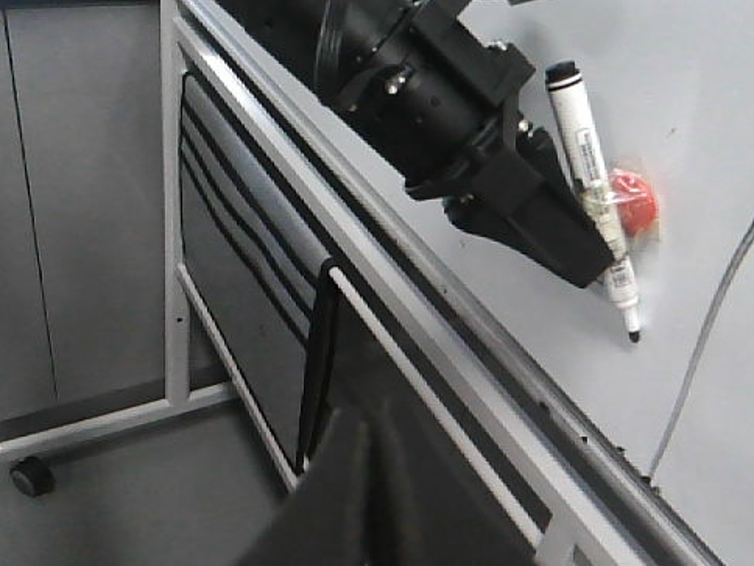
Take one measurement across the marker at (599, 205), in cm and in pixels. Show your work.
True size: about 13.3 cm
Opposite edges: (559, 65), (638, 339)
Apparent size = sqrt((638 - 559)^2 + (339 - 65)^2) = 285 px
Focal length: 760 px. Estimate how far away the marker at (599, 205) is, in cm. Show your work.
Depth = focal length * true size / apparent size = 760 * 13.3 / 285 = 35.5 cm
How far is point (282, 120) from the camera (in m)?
0.710
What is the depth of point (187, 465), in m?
1.314
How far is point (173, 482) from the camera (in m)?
1.284
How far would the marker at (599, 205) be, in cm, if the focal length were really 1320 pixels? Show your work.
Depth = focal length * true size / apparent size = 1320 * 13.3 / 285 = 61.6 cm
